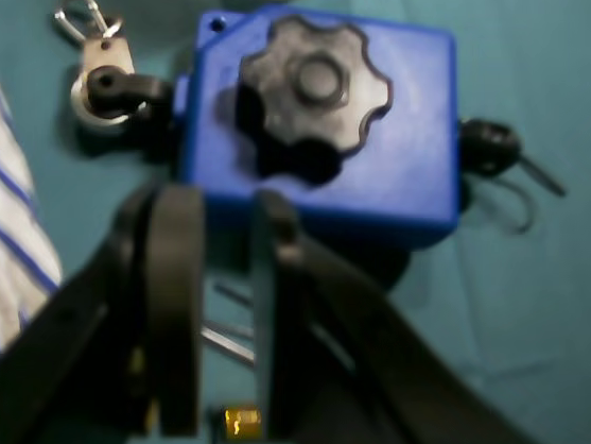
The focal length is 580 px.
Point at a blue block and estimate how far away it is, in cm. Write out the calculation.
Location: (386, 203)
Endpoints: (179, 108), (455, 139)
Span in the image = sqrt((455 - 179)**2 + (139 - 108)**2) = 278 px
Actual span ~ 12.3 cm
Depth = focal length * actual span / span in the image = 580 * 12.3 / 278 = 25.7 cm
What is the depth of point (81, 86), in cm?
25.7
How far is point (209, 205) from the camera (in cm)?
24.3
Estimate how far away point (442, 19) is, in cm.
31.9
